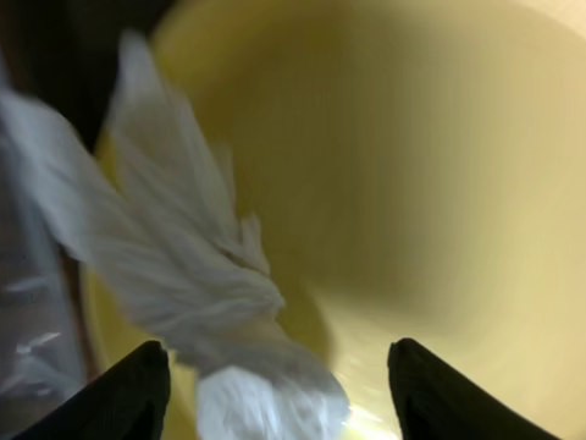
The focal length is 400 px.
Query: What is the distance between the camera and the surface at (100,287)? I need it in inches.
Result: around 3.6 in
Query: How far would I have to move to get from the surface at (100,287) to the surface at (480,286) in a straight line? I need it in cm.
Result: around 10.1 cm
